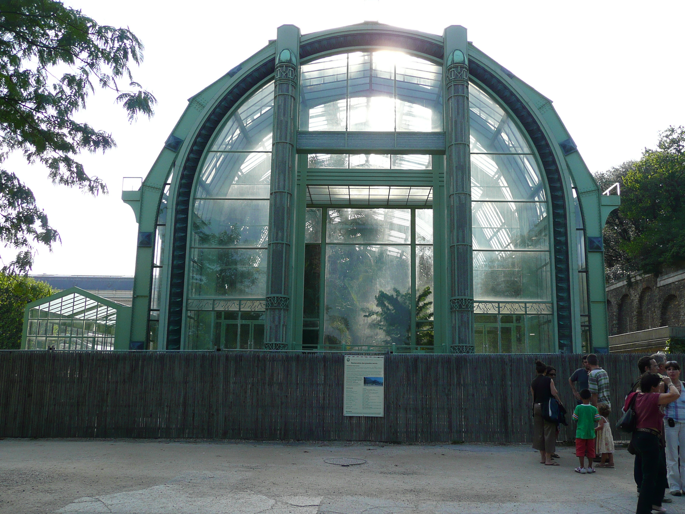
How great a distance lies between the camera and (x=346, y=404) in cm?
1247

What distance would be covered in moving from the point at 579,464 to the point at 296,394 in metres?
5.87

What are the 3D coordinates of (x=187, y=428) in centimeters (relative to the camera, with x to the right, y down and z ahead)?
(-329, 363, 1261)

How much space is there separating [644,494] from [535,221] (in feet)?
53.9

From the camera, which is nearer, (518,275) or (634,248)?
(518,275)

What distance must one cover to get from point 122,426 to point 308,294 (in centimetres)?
1209

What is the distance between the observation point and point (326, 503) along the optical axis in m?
6.52

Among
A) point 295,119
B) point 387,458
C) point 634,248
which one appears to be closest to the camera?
point 387,458

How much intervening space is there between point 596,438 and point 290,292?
11.3 m

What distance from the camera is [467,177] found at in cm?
1932

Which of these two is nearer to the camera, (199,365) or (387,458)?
(387,458)

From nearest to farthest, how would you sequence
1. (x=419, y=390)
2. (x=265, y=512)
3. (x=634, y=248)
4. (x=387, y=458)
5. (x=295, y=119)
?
(x=265, y=512), (x=387, y=458), (x=419, y=390), (x=295, y=119), (x=634, y=248)

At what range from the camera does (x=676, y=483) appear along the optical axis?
284 inches

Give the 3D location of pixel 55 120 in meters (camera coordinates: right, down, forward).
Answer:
(-4.08, -1.94, 8.52)

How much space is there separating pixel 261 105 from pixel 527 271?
37.8 feet

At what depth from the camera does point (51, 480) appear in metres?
7.79

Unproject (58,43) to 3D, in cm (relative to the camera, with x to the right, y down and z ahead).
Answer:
(-374, -280, 787)

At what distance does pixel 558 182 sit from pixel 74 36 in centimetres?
1780

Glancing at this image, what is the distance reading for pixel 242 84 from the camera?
2179 cm

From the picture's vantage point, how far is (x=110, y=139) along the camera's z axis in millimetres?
8819

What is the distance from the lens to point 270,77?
21954 mm

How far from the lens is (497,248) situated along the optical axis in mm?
20931

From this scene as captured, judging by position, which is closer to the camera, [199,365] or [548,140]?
[199,365]
